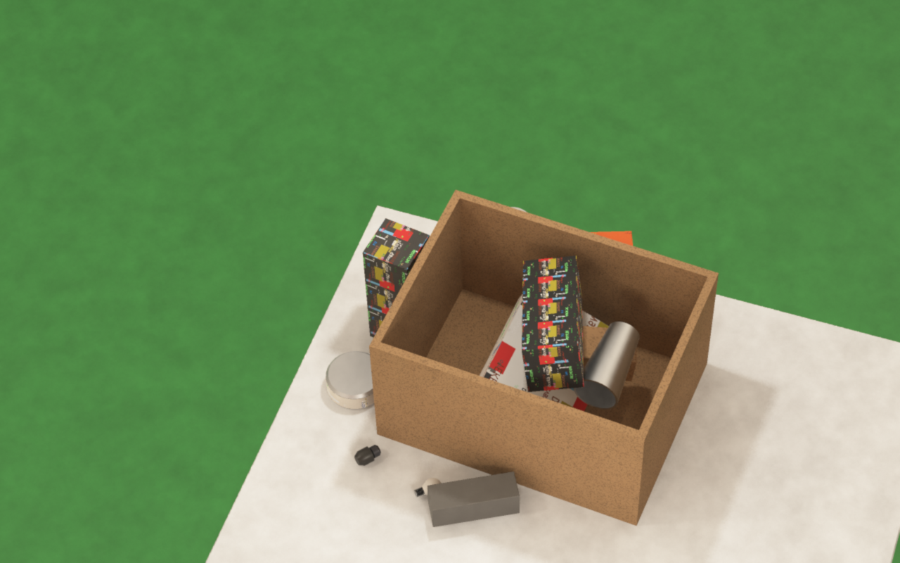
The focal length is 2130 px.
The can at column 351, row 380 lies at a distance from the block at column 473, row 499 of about 28 cm.
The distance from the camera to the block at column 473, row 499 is 296 cm.
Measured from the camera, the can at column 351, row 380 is 310 cm away.
